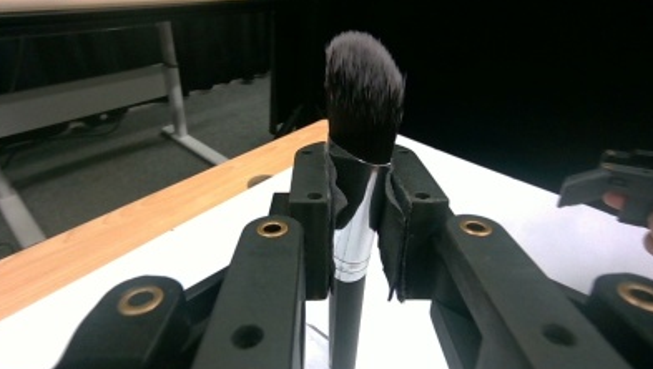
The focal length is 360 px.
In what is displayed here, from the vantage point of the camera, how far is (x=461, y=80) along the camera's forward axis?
0.969 m

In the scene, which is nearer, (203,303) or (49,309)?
(203,303)

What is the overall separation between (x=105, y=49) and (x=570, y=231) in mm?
2030

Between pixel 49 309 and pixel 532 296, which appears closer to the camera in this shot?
pixel 532 296

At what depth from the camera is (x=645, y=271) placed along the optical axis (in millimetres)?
391

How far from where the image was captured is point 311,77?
144.4 cm

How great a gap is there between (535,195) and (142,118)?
2117 mm

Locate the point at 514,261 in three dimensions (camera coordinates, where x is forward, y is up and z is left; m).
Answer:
(0.064, -0.014, -0.034)

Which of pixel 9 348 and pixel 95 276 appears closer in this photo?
pixel 9 348

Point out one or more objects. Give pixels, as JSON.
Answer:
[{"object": "makeup brush", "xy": [363, 88]}]

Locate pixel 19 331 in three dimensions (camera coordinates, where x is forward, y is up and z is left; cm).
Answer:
(28.0, -11.5, 24.1)

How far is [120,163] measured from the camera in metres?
1.671

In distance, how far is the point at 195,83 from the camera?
233.0cm

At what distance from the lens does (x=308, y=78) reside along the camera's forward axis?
1.460 metres

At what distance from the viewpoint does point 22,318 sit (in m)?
0.290

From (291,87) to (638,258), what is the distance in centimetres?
131.6

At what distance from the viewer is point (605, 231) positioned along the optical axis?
1.457 feet

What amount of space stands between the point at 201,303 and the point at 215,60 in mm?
2535
